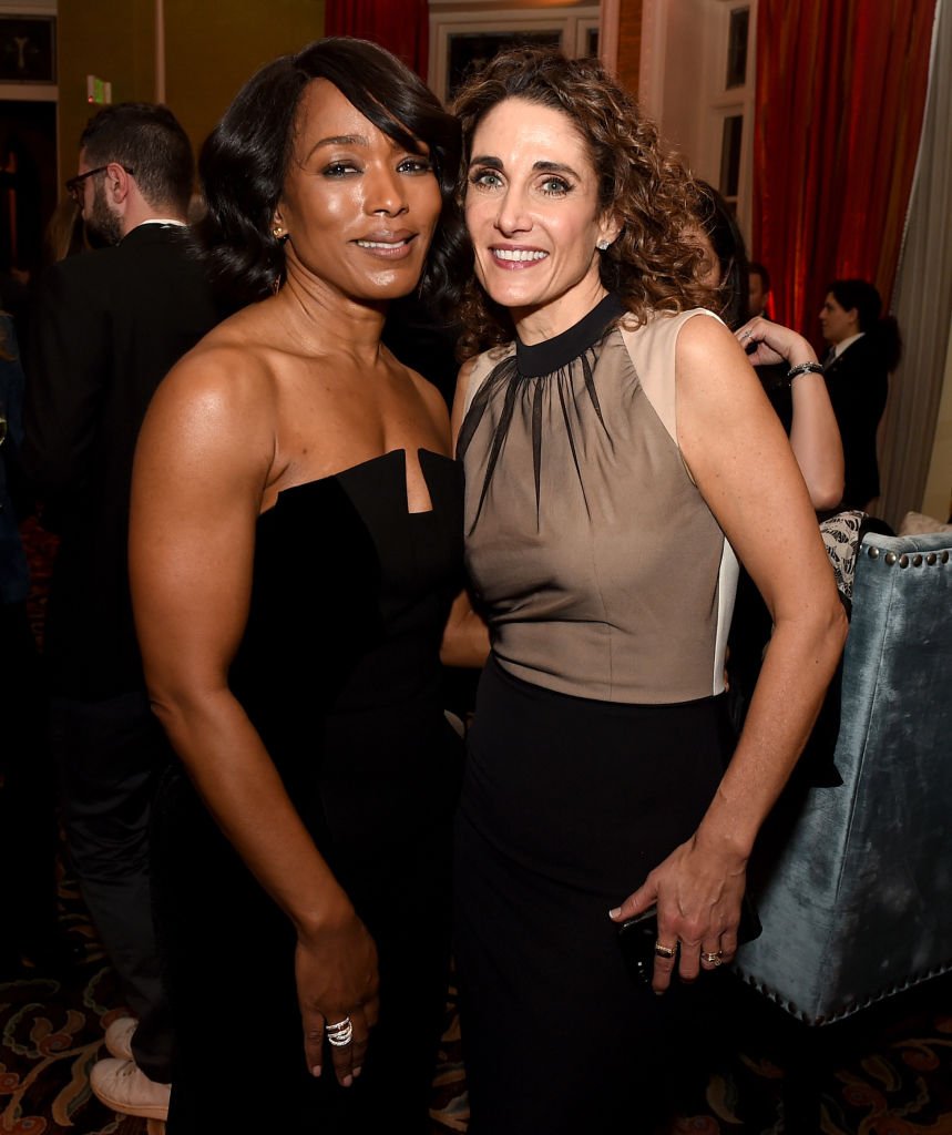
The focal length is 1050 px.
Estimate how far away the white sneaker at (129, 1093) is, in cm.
214.6
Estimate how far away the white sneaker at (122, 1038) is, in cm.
227.5
